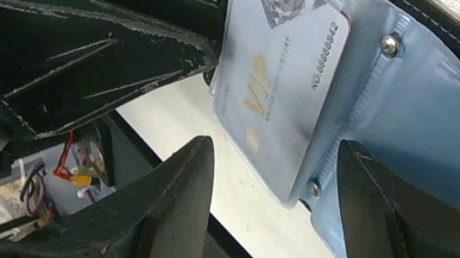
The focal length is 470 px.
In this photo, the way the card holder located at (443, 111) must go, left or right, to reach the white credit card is left.
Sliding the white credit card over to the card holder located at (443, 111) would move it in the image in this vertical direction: down.
